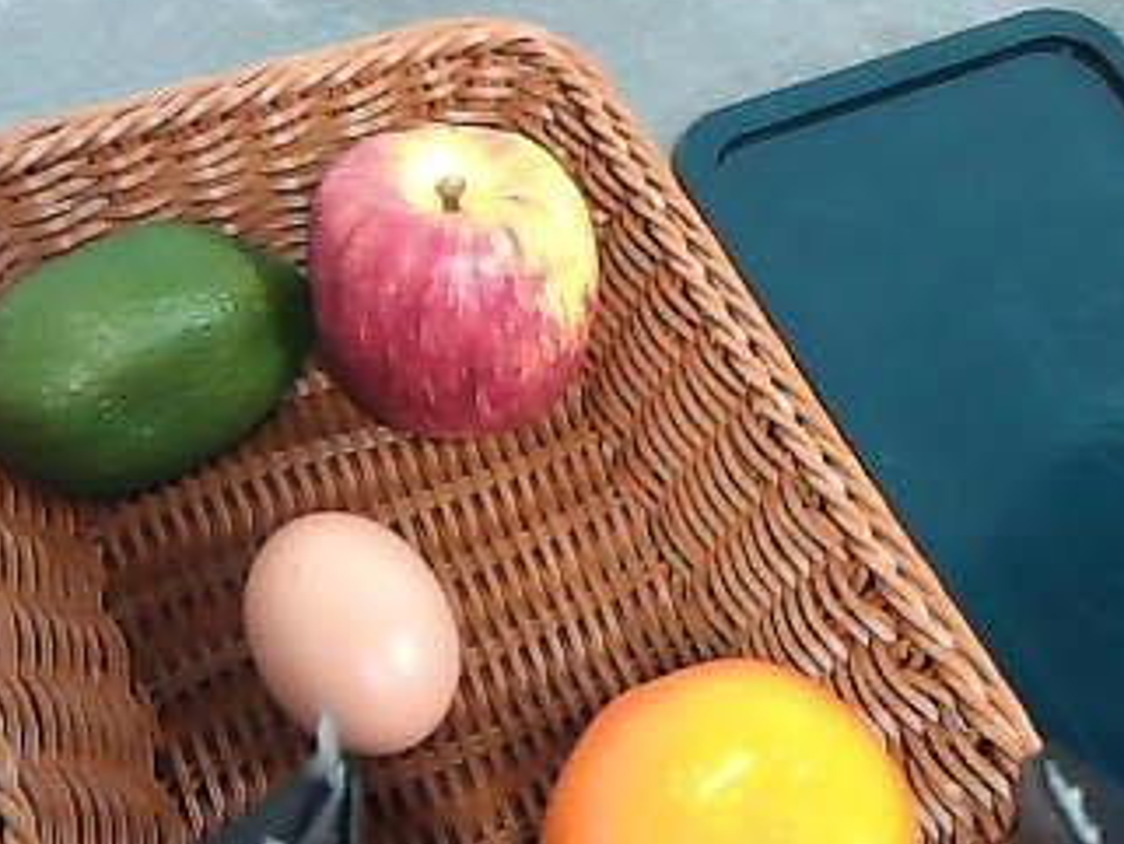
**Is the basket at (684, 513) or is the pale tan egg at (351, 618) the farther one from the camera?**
basket

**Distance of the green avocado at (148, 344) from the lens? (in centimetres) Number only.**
36.3

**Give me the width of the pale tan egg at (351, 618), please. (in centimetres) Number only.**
5.6

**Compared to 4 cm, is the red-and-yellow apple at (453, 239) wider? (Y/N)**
Y

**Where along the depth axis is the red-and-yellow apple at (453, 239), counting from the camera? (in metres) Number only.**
0.363

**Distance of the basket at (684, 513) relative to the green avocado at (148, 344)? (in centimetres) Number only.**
13.3

